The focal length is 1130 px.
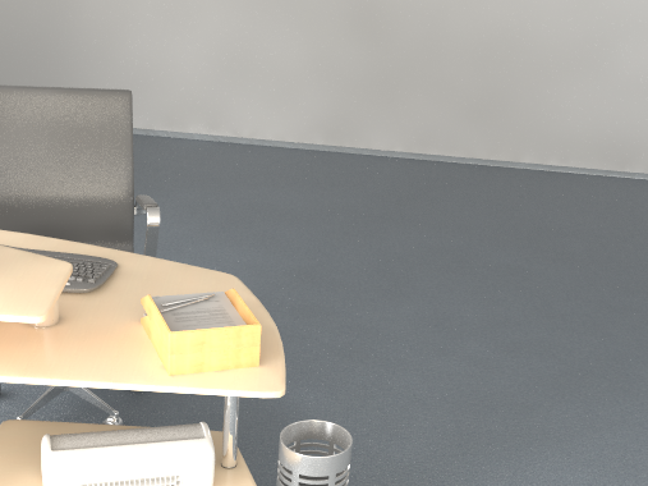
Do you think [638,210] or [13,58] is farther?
[13,58]

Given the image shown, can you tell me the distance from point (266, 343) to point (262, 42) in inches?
170

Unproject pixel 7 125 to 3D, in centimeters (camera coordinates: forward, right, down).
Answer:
(391, -104, -38)

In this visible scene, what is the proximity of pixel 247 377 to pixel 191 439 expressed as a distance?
382mm

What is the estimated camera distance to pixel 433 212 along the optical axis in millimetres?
6296

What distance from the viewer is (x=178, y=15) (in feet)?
22.9

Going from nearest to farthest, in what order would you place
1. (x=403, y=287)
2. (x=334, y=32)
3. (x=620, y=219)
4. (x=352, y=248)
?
(x=403, y=287)
(x=352, y=248)
(x=620, y=219)
(x=334, y=32)

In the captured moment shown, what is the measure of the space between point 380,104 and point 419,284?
2.12 meters

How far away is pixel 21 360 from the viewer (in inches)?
110

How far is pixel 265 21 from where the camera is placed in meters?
6.98

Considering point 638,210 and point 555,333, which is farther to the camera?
point 638,210

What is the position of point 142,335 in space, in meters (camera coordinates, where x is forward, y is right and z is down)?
(2.96, -0.46, 0.24)

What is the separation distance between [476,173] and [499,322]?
2.24 metres

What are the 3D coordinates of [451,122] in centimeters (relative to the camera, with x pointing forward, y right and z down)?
(719, 81, -76)

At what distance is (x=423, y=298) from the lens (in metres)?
5.16

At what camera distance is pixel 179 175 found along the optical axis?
653cm

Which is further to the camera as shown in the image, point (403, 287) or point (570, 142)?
point (570, 142)

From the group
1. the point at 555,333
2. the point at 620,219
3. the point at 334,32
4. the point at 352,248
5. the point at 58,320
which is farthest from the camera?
the point at 334,32

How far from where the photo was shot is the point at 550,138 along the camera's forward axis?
722 centimetres

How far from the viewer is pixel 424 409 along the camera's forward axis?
4.19 metres

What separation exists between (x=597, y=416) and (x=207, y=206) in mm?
2624

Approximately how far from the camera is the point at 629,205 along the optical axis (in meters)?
6.73

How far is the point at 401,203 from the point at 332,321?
5.51ft
